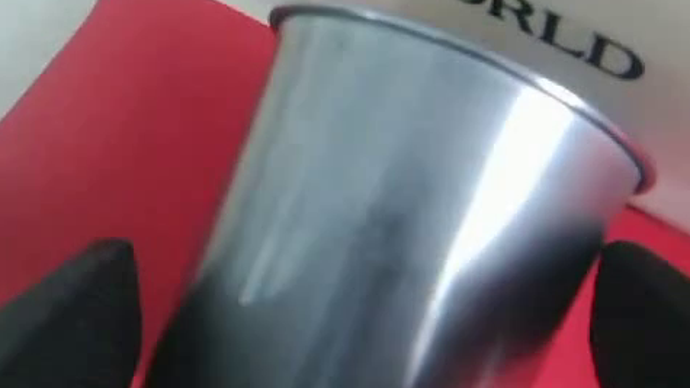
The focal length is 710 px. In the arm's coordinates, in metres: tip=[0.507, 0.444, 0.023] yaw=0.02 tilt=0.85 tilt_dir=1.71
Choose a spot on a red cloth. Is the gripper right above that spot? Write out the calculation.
Red cloth: pixel (119, 146)
Going straight down, the gripper lands at: (373, 292)
Offset right in the image ≈ -0.065 m
Offset up in the image ≈ 0.044 m
Image right, in the arm's axes = (cos(yaw), sin(yaw)) = (cos(0.02), sin(0.02)) = (1.000, 0.020)
Image up, in the arm's axes = (-sin(yaw), cos(yaw)) = (-0.020, 1.000)
Move = offset right × image right + offset up × image up = -0.065 × (1.000, 0.020) + 0.044 × (-0.020, 1.000) = (-0.066, 0.043) m
Target = tip + move = (0.507, 0.444) + (-0.066, 0.043) = (0.441, 0.487) m
Distance to move = √((-0.066)² + 0.043²) = 0.079 m
Lined up (within 0.02 m)? 0.079 ≥ 0.02, so no
